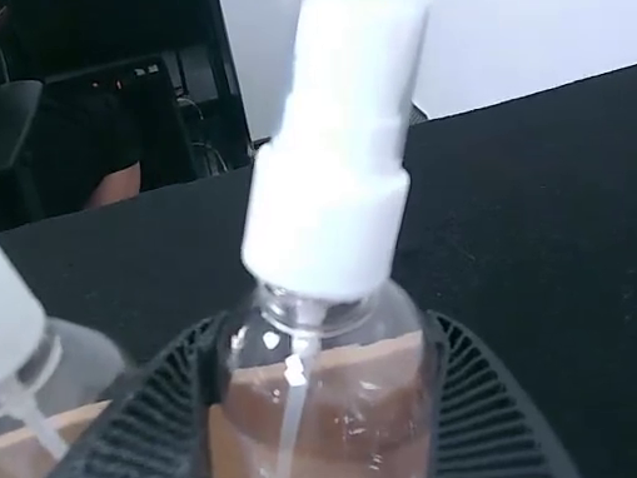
1. Quick one: pixel (506,162) nearer the lens than pixel (499,73)? Return a boolean.
True
2. Next, the distance between pixel (473,200) and pixel (542,188).
0.031 m
3. Taking pixel (443,307) as the closer one, how much farther is pixel (473,200)?
Pixel (473,200) is 0.040 m farther back.
